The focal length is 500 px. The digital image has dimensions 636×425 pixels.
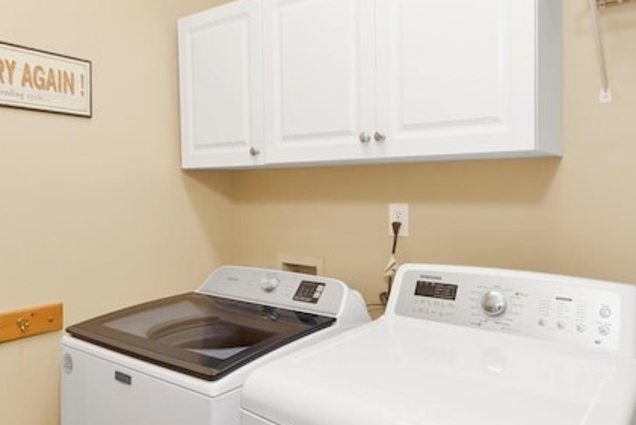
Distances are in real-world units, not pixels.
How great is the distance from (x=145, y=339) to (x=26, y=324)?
53cm

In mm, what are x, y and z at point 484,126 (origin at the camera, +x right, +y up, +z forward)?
(448, 232, 1322)

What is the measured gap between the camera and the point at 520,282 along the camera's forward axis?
128 centimetres

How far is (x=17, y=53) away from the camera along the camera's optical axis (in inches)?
63.4

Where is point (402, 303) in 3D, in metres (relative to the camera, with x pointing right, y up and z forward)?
(0.25, -0.26, 1.45)

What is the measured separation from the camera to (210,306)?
1.74m

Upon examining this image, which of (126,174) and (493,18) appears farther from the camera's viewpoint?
(126,174)

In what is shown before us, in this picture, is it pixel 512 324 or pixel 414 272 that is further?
pixel 414 272

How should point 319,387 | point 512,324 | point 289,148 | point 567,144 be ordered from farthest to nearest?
point 289,148, point 567,144, point 512,324, point 319,387

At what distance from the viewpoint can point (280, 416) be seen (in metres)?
0.98

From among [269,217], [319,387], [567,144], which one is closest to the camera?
[319,387]

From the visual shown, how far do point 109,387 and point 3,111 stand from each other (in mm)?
913

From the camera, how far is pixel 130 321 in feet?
5.18

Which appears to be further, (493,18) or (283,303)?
(283,303)

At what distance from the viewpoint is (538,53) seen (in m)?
1.25

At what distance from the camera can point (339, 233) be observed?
200 centimetres

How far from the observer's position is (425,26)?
1396 millimetres

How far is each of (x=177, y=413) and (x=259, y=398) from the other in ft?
0.88

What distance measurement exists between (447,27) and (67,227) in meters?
1.40

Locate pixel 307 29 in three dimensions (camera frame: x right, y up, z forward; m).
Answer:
(-0.03, 0.61, 1.65)

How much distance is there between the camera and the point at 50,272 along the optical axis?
1728mm

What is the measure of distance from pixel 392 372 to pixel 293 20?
120cm

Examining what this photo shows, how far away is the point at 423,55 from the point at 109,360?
1196 mm
